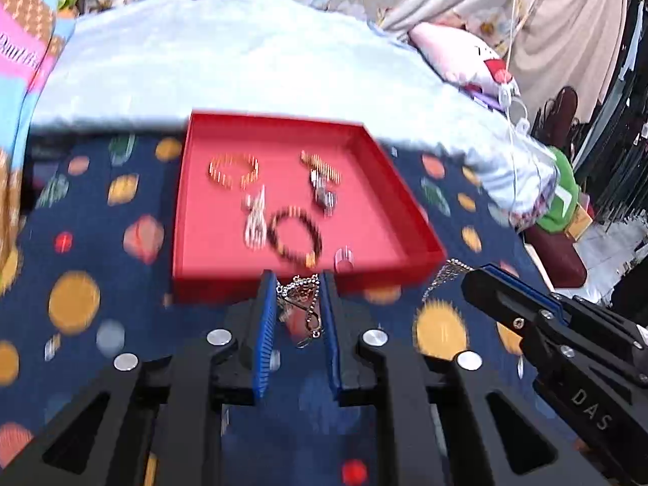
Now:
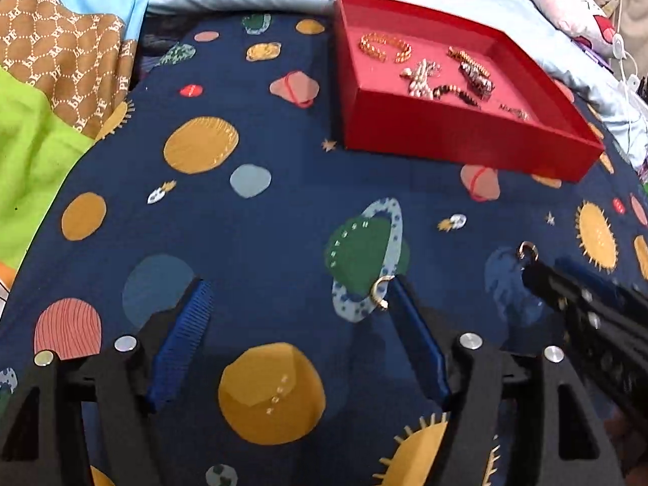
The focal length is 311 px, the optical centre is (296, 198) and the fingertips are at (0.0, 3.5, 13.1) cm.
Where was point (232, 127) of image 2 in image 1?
[95, 283]
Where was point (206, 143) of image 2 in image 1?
[77, 299]
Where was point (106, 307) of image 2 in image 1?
[35, 431]
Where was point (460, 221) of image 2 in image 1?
[276, 361]
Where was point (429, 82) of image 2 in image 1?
[268, 209]
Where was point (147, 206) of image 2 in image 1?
[44, 361]
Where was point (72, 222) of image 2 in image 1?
out of view
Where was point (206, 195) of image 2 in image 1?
[80, 355]
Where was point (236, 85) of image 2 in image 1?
[97, 234]
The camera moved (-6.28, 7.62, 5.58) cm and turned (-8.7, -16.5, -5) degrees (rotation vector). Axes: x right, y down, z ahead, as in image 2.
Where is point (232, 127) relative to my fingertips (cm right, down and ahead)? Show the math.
In image 1: (95, 283)
Lens distortion: too large to triangulate
Estimated depth ≈ 21.5 cm
Right of the camera ≈ -4.6 cm
Down from the camera ≈ -5.1 cm
From the fingertips = (right, down, depth) - fingertips = (-4.6, -5.1, 21.5) - (0.0, 3.5, 13.1) = (-4.6, -8.6, 8.4) cm
Would the fingertips close on that exact spot? no
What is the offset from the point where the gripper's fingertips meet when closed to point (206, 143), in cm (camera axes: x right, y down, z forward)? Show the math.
In image 1: (77, 299)
Lens distortion: too large to triangulate
Estimated depth ≈ 20.3 cm
Right of the camera ≈ -6.1 cm
Down from the camera ≈ -3.7 cm
From the fingertips = (right, down, depth) - fingertips = (-6.1, -3.7, 20.3) - (0.0, 3.5, 13.1) = (-6.1, -7.2, 7.2) cm
Would the fingertips close on that exact spot? no
